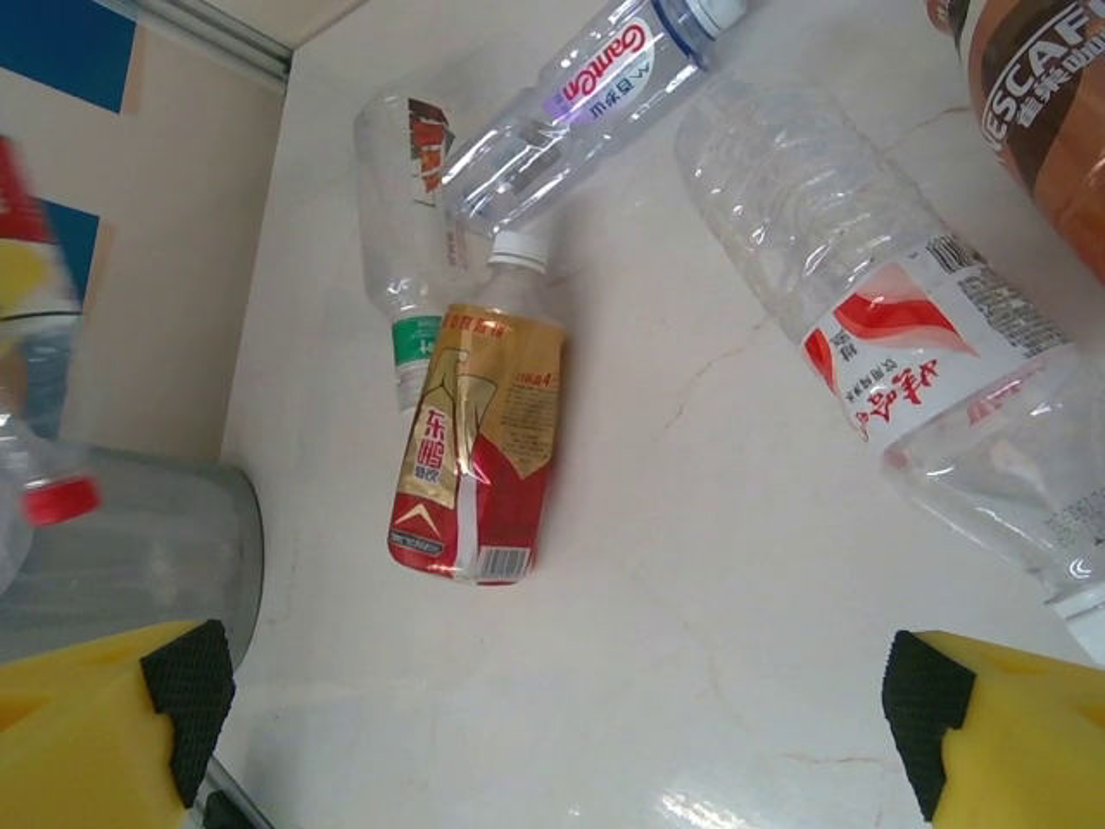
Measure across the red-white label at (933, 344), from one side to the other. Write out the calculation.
Actual span ≈ 4.7 cm
Opposite edges: (886, 262), (965, 398)
Apparent span = √((965 − 886)² + (398 − 262)²) = 157 px
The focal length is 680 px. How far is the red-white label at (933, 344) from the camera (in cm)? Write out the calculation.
Distance = focal length × actual span ÷ apparent span = 680 × 4.7 ÷ 157 = 20.4 cm
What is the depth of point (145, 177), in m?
0.71
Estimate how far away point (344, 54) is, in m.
0.64
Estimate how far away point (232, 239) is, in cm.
76.9
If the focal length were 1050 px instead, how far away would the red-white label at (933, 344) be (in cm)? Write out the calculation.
Distance = focal length × actual span ÷ apparent span = 1050 × 4.7 ÷ 157 = 31.4 cm
